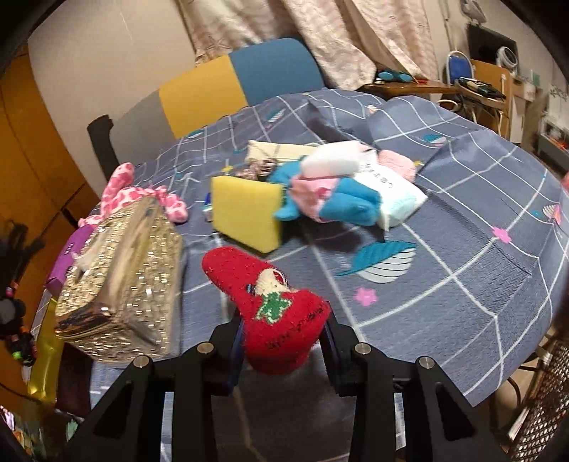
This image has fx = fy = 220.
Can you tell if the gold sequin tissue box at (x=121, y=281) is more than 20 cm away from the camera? No
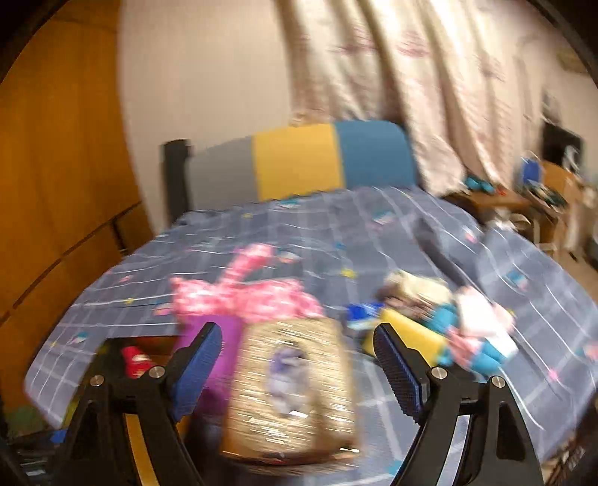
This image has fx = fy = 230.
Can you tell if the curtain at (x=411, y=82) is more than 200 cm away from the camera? No
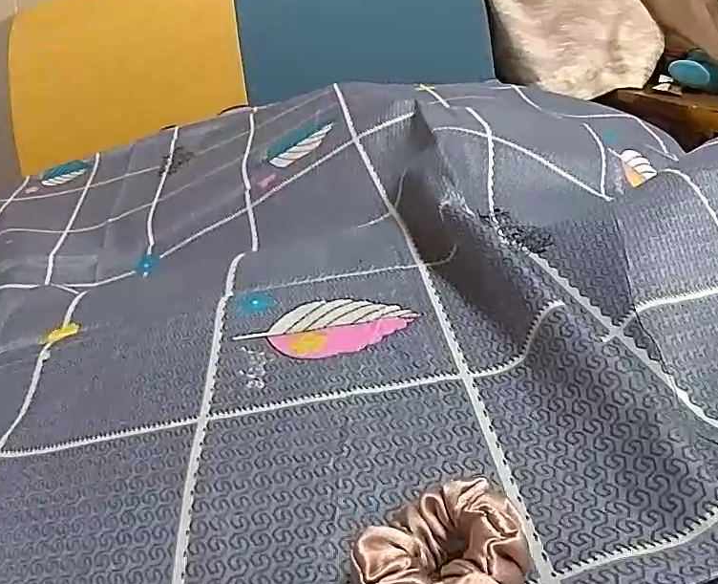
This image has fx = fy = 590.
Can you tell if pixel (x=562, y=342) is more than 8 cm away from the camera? Yes
